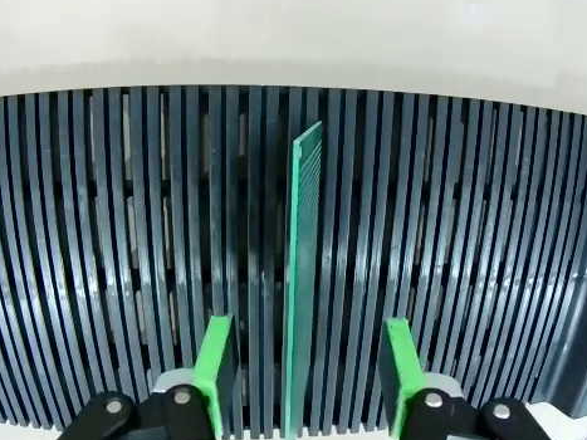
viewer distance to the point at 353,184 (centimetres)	19.2
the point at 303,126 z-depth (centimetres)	18.2
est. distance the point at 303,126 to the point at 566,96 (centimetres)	15.1
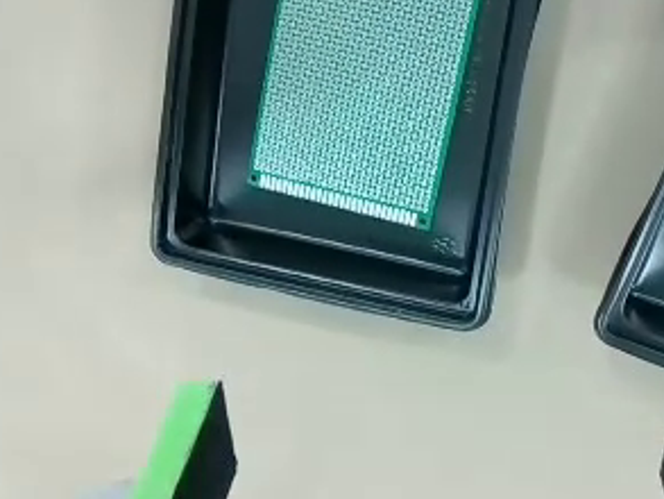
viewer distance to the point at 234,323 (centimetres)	36.3
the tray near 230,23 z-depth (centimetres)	32.4
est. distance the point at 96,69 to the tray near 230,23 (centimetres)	7.2
